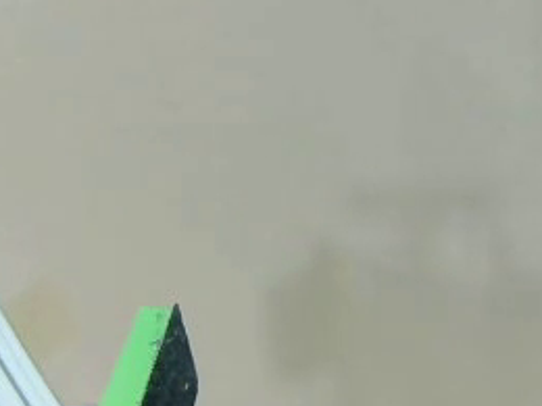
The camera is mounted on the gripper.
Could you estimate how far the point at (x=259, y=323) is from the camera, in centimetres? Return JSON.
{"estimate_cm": 44.4}
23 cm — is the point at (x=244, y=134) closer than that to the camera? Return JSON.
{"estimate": false}
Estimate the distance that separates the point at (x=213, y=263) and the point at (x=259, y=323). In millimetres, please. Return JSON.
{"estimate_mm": 44}
